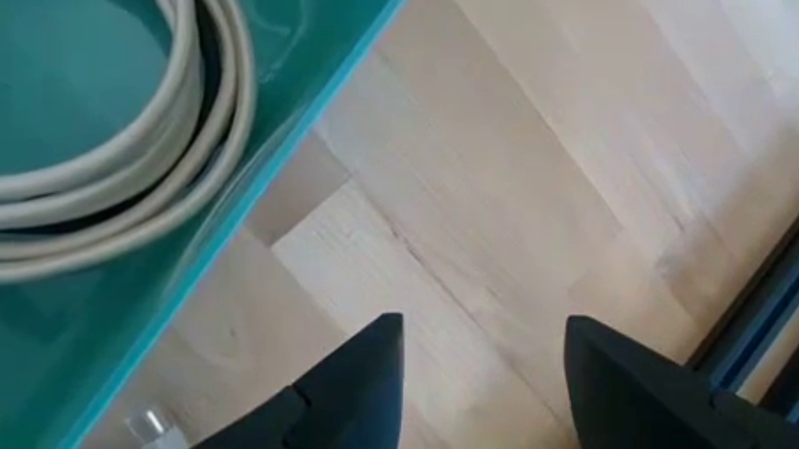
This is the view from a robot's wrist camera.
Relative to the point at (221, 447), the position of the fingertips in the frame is higher.
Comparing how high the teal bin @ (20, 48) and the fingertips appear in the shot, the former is higher.
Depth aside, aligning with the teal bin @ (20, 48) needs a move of 15.8 cm to the left and 4.9 cm up.
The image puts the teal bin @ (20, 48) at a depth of 20.1 cm.
